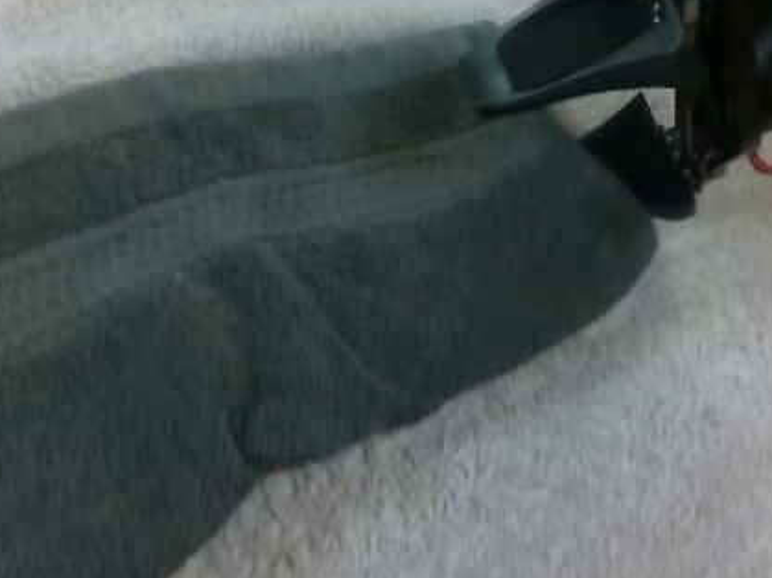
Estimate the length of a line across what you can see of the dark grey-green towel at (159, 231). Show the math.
True size ≈ 12.0 cm
Edge pixels: (76, 95), (303, 463)
Size in the image = √((303 − 76)² + (463 − 95)²) = 432 px
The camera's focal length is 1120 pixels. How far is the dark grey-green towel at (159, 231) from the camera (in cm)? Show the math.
Depth = focal length × true size ÷ size in the image = 1120 × 12.0 ÷ 432 = 31.1 cm
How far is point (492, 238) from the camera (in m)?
0.360
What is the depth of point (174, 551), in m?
0.269
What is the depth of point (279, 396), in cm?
29.7
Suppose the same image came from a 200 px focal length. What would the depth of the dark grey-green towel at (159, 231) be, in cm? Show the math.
Depth = focal length × true size ÷ size in the image = 200 × 12.0 ÷ 432 = 5.6 cm
